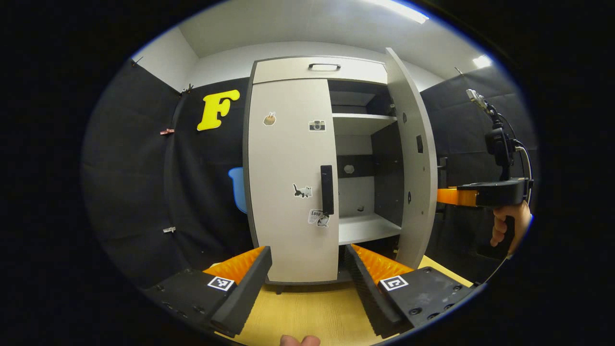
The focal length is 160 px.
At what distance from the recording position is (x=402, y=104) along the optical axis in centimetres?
37.2

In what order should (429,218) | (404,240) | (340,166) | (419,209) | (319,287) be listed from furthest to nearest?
(340,166) > (319,287) > (404,240) > (419,209) > (429,218)

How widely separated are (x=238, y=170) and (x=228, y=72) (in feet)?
2.936

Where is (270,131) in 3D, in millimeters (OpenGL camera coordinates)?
(-105, 144, -424)

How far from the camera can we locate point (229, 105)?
0.803 m

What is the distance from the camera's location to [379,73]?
1.399 ft

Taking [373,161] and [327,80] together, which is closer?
[327,80]

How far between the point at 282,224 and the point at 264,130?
12.50 inches

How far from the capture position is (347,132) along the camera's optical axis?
65.9 cm

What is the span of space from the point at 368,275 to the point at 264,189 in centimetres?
38.3

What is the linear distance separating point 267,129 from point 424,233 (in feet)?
1.876

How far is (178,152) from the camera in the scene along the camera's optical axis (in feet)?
2.448

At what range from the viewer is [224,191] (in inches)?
31.58

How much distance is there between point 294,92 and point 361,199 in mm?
628

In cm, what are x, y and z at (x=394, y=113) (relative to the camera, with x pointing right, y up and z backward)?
(31.1, 25.1, -44.2)

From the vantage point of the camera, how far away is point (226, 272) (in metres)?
0.081

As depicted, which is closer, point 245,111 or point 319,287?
point 245,111

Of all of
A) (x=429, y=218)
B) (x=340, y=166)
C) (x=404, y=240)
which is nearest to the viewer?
(x=429, y=218)

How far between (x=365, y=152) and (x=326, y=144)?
1.301ft

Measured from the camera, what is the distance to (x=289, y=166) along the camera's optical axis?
1.398 feet

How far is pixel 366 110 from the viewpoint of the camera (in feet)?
2.326

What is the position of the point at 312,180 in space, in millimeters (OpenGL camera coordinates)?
(15, -16, -427)

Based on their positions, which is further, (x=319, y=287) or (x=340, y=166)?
(x=340, y=166)
